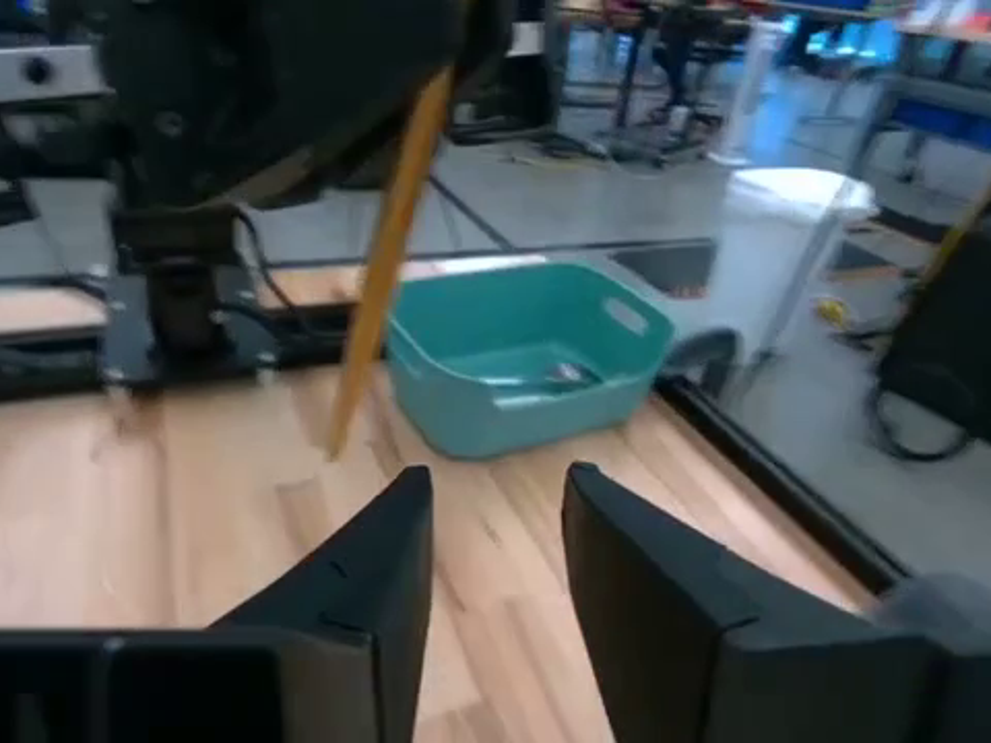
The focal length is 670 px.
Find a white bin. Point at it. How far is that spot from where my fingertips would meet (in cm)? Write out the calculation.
Where the fingertips would meet: pixel (507, 489), depth ≈ 10.9 cm
White bin: pixel (769, 269), depth ≈ 207.4 cm
Ahead = object depth − fingertip depth = 207.4 − 10.9 = 196.5 cm
Right of the fingertips ≈ 100.7 cm
Down from the fingertips ≈ -34.9 cm
Total distance = √(ahead² + right² + down²) = √(196.5² + 100.7² + (-34.9)²) = 223.5 cm
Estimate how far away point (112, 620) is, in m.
0.338
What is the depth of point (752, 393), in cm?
215.2
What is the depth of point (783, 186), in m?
2.037
